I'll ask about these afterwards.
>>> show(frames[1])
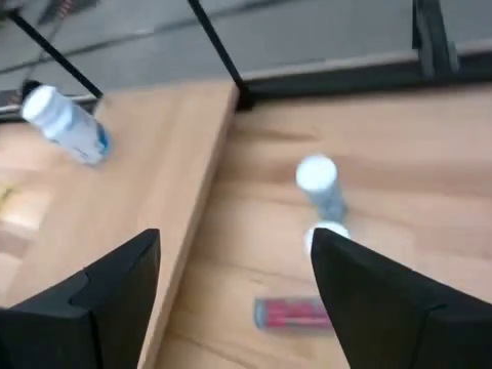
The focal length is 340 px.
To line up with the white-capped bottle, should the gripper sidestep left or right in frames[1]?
Right

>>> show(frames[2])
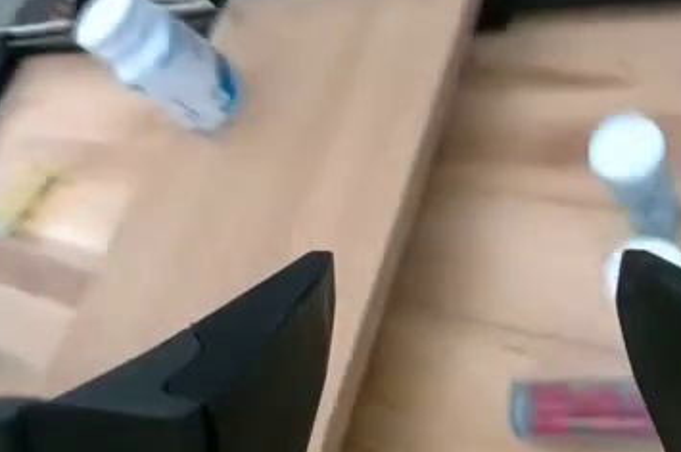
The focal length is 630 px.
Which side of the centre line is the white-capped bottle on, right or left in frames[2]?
Right

